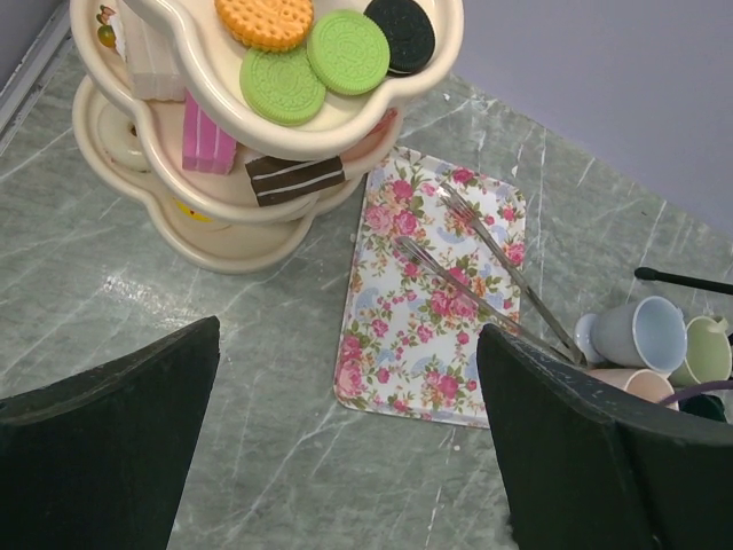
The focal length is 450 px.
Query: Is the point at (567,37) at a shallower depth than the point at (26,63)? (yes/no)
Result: no
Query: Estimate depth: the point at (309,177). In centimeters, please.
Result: 31.4
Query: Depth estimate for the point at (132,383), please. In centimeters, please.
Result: 9.4
